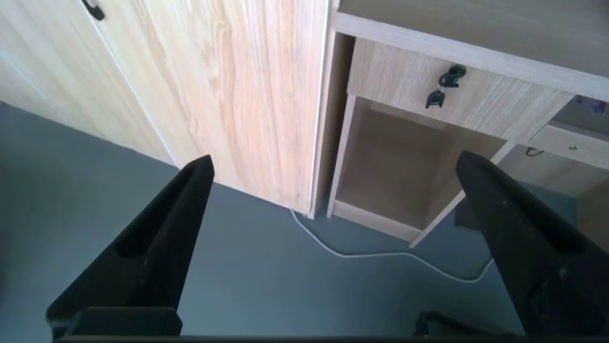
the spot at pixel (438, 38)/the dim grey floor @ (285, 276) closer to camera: The spot at pixel (438, 38)
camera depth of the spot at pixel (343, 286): 0.893 m
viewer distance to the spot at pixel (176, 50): 0.534 m
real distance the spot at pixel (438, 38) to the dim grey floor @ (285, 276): 0.732 m
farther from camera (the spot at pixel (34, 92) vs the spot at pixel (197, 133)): The spot at pixel (34, 92)
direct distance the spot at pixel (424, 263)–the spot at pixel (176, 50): 0.852 m
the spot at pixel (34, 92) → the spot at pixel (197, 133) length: 0.590 m
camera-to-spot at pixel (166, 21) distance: 0.486 m
